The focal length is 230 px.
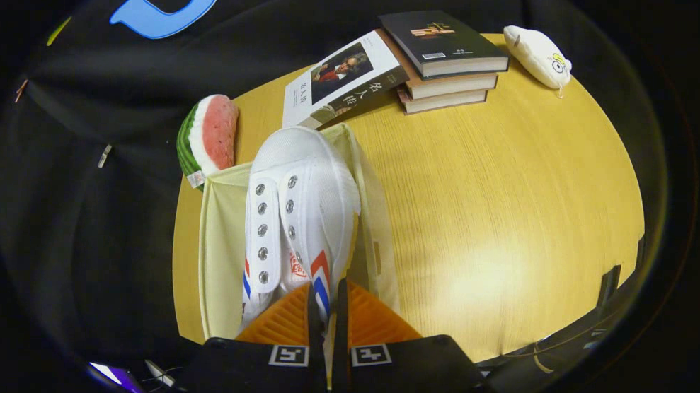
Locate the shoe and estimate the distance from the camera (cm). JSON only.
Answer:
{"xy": [296, 213], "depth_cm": 14.3}

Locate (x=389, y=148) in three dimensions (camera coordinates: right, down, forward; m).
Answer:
(0.069, -0.094, 0.387)

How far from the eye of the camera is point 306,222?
138 millimetres

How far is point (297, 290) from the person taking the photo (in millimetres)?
123

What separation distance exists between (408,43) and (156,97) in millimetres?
784

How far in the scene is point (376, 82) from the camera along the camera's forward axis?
0.316 m

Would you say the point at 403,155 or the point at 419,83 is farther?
the point at 403,155

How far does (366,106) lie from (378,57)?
0.135 metres

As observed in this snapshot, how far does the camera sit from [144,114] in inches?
21.07

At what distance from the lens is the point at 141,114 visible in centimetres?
52.8

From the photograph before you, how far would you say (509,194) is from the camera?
0.290 metres

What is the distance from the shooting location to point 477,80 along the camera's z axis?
0.300 metres

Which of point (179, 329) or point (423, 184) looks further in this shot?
point (179, 329)

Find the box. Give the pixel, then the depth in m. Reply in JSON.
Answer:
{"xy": [218, 242], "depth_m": 0.224}

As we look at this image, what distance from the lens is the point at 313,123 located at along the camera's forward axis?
400 mm

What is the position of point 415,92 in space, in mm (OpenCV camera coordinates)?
(109, -191, 331)

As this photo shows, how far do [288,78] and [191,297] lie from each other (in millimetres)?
719

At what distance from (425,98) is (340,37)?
42.3cm

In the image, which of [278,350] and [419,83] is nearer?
[278,350]
